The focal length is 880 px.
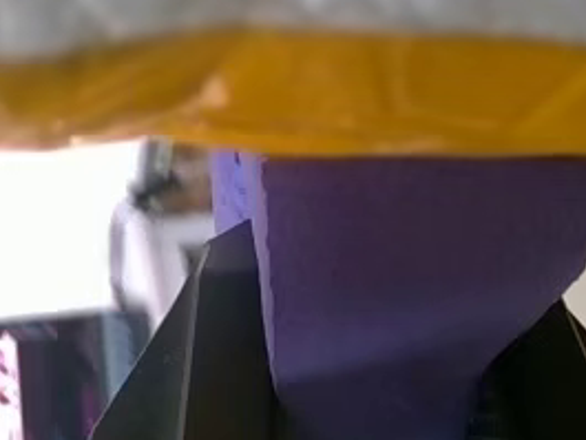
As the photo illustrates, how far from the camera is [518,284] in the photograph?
0.206 feet

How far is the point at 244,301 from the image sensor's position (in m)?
0.072

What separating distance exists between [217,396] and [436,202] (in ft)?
0.071

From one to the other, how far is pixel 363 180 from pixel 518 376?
23mm

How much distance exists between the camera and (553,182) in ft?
0.199

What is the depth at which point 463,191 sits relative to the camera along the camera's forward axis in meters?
0.060

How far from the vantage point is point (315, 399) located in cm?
6.8

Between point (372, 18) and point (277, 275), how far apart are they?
0.061 feet

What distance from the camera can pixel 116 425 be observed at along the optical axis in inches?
2.55

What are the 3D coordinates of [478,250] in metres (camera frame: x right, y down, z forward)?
(0.013, 0.002, 0.061)

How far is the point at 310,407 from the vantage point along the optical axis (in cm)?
6.9

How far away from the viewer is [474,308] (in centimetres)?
6.3

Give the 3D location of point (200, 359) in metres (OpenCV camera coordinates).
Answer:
(-0.007, 0.011, 0.067)

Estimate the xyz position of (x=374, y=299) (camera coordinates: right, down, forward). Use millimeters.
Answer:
(6, 6, 61)

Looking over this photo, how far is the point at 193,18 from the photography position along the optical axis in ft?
0.174
